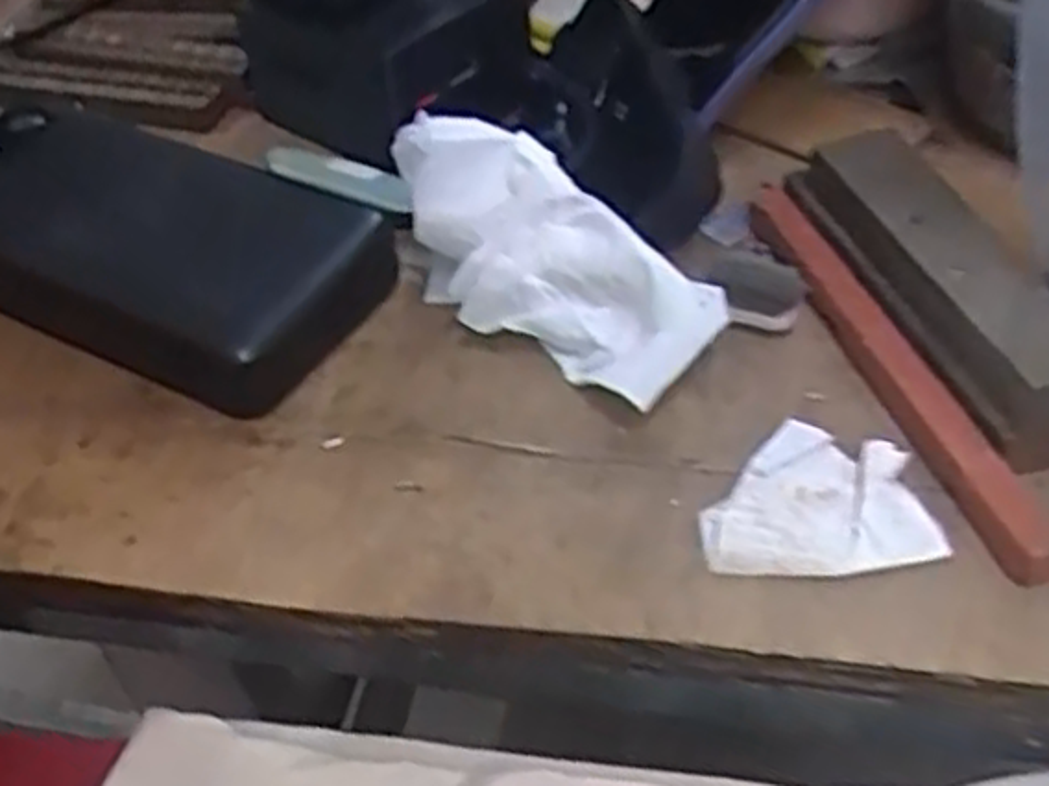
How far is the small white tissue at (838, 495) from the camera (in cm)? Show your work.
Edges: (699, 535), (946, 535)
Actual size ~ 5.9 cm
Apparent size = 946 - 699 = 247 px
Focal length ~ 1220 px
Depth = focal length * actual size / apparent size = 1220 * 5.9 / 247 = 29.1 cm
